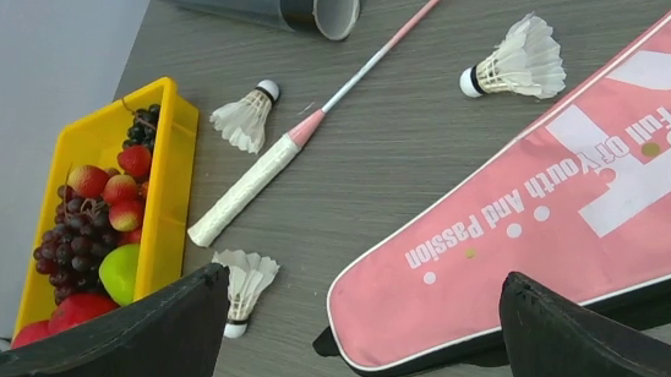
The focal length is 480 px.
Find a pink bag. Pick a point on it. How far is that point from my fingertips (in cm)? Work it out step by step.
Where the fingertips would meet: at (361, 280), depth ≈ 14.9 cm
Pink bag: at (622, 195), depth ≈ 33.8 cm
Ahead = object depth - fingertip depth = 33.8 - 14.9 = 18.9 cm
Right of the fingertips ≈ 18.1 cm
Down from the fingertips ≈ -3.7 cm
Total distance = sqrt(ahead^2 + right^2 + down^2) = sqrt(18.9^2 + 18.1^2 + (-3.7)^2) = 26.4 cm
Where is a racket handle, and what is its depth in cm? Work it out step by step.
Pixel: (274, 160)
Edges: (194, 242), (293, 142)
Size in the image = sqrt((293 - 194)^2 + (242 - 142)^2) = 141 px
Physical size ≈ 16.0 cm
Depth = focal length * physical size / size in the image = 480 * 16.0 / 141 = 54.5 cm
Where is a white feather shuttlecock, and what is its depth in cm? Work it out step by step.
Pixel: (524, 64)
Edges: (496, 48), (543, 98)
Size in the image = sqrt((543 - 496)^2 + (98 - 48)^2) = 69 px
Physical size ≈ 5.6 cm
Depth = focal length * physical size / size in the image = 480 * 5.6 / 69 = 39.0 cm
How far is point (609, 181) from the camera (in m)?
0.34
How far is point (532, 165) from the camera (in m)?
0.38
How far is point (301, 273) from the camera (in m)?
0.48
